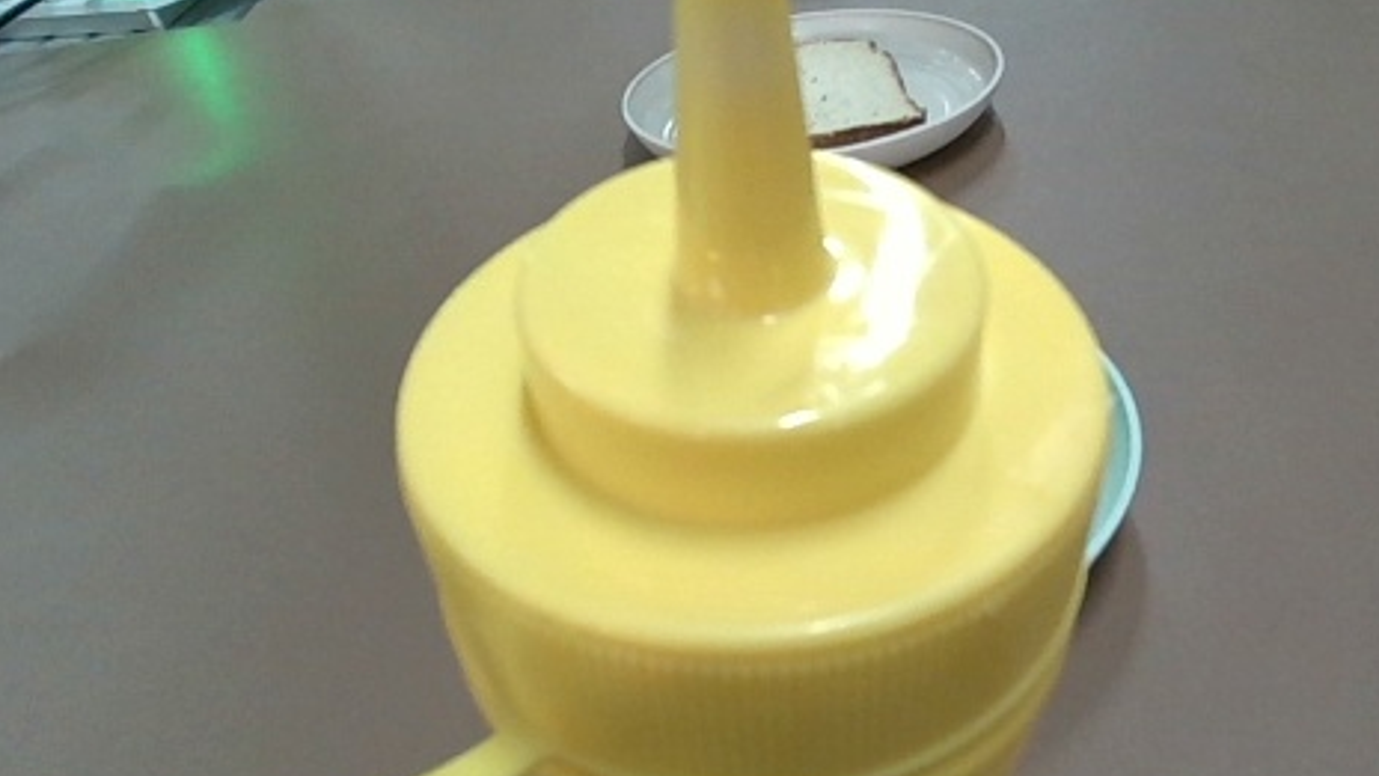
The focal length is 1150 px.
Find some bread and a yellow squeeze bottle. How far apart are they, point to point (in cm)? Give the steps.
Bread: pixel (854, 87), depth ≈ 60.0 cm
Yellow squeeze bottle: pixel (753, 435), depth ≈ 7.8 cm
Gap across the image ≈ 20.5 cm
Depth gap = 60.0 − 7.8 = 52.2 cm
Total distance = √(gap across the image² + depth gap²) = √(20.5² + 52.2²) = 56.1 cm
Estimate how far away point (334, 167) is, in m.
0.64
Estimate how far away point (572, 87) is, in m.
0.69
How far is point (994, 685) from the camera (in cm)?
8.9
